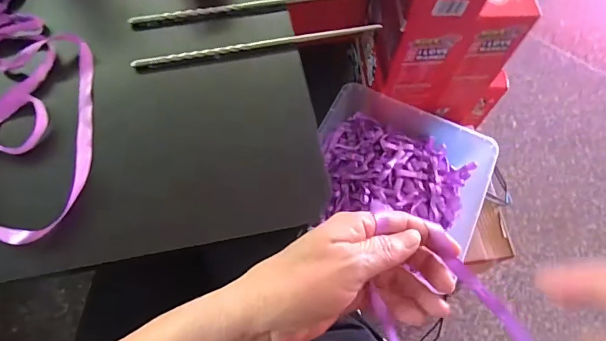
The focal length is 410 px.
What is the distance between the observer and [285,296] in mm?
224

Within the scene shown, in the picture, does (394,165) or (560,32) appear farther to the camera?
(560,32)

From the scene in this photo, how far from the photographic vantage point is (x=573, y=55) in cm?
138.1

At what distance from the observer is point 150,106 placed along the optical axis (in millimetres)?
365

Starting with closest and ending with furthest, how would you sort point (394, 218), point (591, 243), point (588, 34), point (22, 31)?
1. point (394, 218)
2. point (22, 31)
3. point (591, 243)
4. point (588, 34)

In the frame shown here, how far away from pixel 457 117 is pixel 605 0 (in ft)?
3.78

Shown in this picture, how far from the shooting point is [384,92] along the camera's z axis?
0.77 meters

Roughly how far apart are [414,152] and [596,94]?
931mm

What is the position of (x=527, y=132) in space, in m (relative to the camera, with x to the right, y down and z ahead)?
(0.685, -0.115, 1.261)

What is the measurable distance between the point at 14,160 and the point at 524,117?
1323 mm

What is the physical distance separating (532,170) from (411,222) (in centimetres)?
108.6

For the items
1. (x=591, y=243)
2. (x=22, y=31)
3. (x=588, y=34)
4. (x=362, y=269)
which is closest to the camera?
(x=362, y=269)

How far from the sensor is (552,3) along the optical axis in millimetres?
1541

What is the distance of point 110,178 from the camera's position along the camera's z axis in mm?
333

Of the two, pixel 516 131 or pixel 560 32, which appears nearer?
pixel 516 131

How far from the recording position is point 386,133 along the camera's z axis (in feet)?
2.59

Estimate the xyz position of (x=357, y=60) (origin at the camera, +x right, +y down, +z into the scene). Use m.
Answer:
(0.128, -0.258, 0.971)

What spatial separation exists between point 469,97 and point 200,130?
63.5 cm

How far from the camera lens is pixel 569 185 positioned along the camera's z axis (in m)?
1.17

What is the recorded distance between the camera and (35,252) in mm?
298

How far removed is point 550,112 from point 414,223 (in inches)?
49.40

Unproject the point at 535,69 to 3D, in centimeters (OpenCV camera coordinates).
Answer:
(77.2, -33.5, 137.0)

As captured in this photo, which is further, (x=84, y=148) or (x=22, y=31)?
(x=22, y=31)
